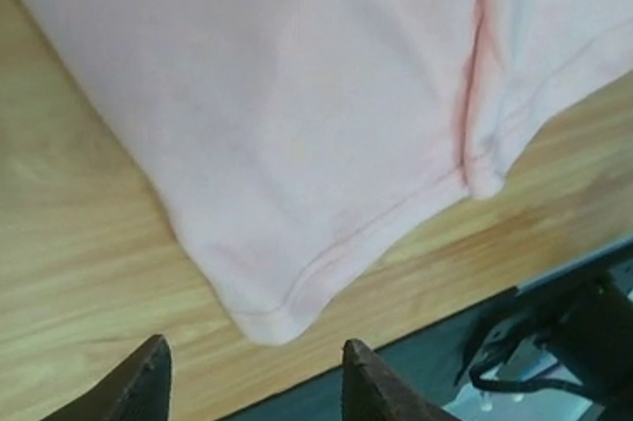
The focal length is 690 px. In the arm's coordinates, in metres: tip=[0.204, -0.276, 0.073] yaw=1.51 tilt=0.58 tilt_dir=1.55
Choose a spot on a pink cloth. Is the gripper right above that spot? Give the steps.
Pink cloth: pixel (327, 29)
Spot straight below the gripper: (126, 187)
Error right in the image ≈ 0.062 m
Error up in the image ≈ 0.029 m
Image right, in the arm's axes = (cos(yaw), sin(yaw)) = (cos(1.51), sin(1.51)) = (0.061, 0.998)
Image up, in the arm's axes = (-sin(yaw), cos(yaw)) = (-0.998, 0.061)
Move = error right * image right + error up * image up = 0.062 * (0.061, 0.998) + 0.029 * (-0.998, 0.061) = (-0.025, 0.064) m
New position = tip + move = (0.204, -0.276) + (-0.025, 0.064) = (0.179, -0.212) m
Distance to move = sqrt((-0.025)^2 + 0.064^2) = 0.069 m
Lined up (within 0.02 m)? 0.069 >= 0.02, so no
